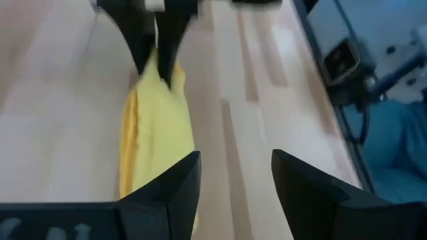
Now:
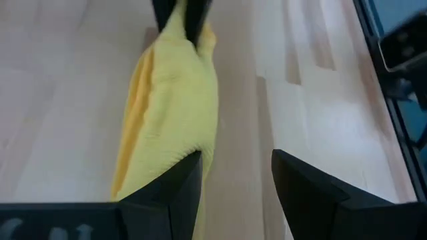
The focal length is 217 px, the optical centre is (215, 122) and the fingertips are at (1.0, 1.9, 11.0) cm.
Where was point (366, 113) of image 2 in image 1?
[316, 119]
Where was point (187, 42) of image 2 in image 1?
[161, 84]
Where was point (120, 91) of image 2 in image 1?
[112, 122]
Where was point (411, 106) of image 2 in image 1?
[352, 109]
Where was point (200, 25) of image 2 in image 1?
[171, 65]
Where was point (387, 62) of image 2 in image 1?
[331, 75]
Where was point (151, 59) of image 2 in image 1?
[135, 97]
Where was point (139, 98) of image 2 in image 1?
[131, 128]
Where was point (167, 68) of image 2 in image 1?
[148, 102]
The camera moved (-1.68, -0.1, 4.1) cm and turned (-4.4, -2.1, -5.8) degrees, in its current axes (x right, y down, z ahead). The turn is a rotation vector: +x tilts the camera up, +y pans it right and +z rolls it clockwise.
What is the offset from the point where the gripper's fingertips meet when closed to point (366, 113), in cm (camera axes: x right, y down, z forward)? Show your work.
In image 1: (316, 119)
Lens distortion: small
With the camera's turn undone = (316, 119) rotated by (4.4, 2.1, 5.8) degrees = (327, 113)
Shift in x = 327 - 366 = -39 px
Pixels from centre = 327 - 215 = 112 px
Depth = (focal length × move right - pixels from centre × move ahead) / shift = (217 × (-1.68) - 112 × 4.1) / (-39) = (-364.56 - 459.2) / (-39) = -823.76 / (-39) = 21.1 cm
Right of the camera ≈ 14.9 cm
Down from the camera ≈ -0.9 cm
Offset = (right, down, depth) - fingertips = (14.9, -0.9, 21.1) - (1.0, 1.9, 11.0) = (13.9, -2.8, 10.1) cm
Between the fingers? no
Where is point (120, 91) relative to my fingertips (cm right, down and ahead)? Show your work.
In image 1: (112, 122)
Lens distortion: small
With the camera's turn undone = (112, 122) rotated by (4.4, 2.1, 5.8) degrees = (122, 96)
Shift in y = 96 - 91 = 5 px, too small to triangulate
Depth ≈ 14.3 cm
Right of the camera = (x - centre x) × depth / focal length = (120 - 215) × 14.3 / 217 = -6.3 cm
Down from the camera = (y - centre y) × depth / focal length = (91 - 122) × 14.3 / 217 = -2.0 cm
Offset = (right, down, depth) - fingertips = (-6.3, -2.0, 14.3) - (1.0, 1.9, 11.0) = (-7.3, -3.9, 3.3) cm
Between the fingers? no
